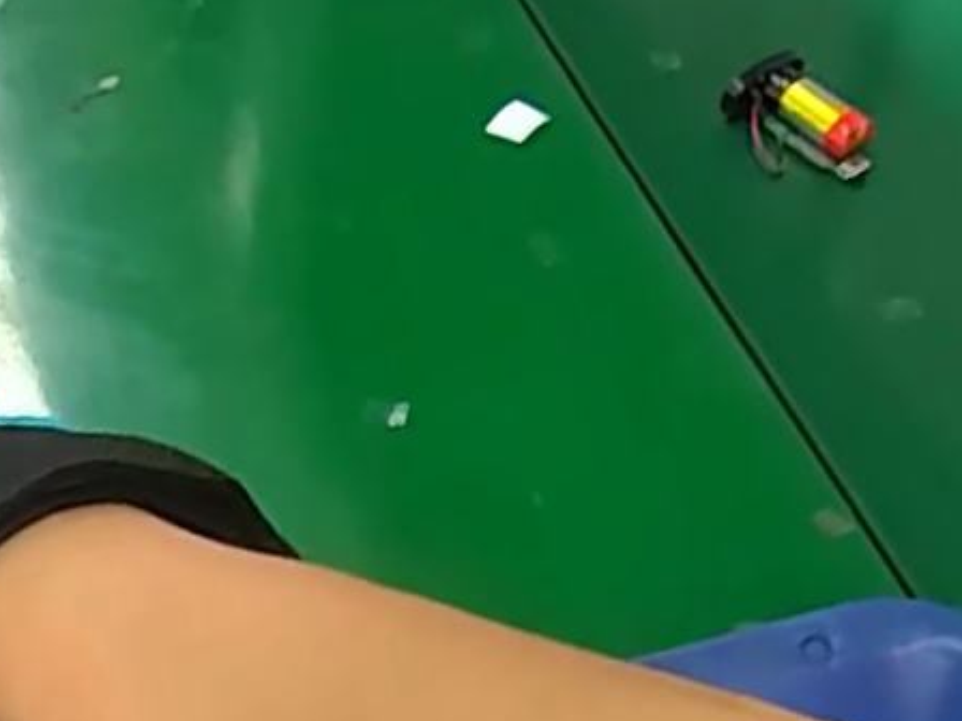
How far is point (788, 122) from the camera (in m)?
0.465
